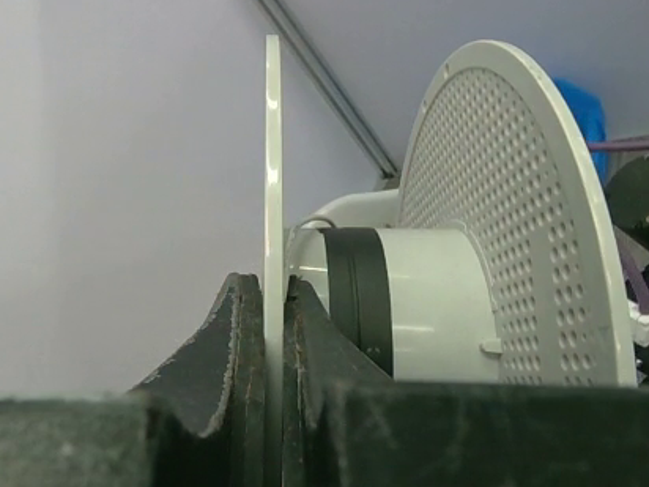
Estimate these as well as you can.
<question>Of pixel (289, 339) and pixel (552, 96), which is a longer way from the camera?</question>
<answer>Pixel (552, 96)</answer>
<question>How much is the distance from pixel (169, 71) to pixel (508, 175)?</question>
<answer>761 mm</answer>
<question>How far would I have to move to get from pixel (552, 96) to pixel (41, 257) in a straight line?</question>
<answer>665 mm</answer>
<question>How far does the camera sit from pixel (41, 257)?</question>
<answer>688 mm</answer>
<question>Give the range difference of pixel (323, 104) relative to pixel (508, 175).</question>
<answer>930 mm</answer>
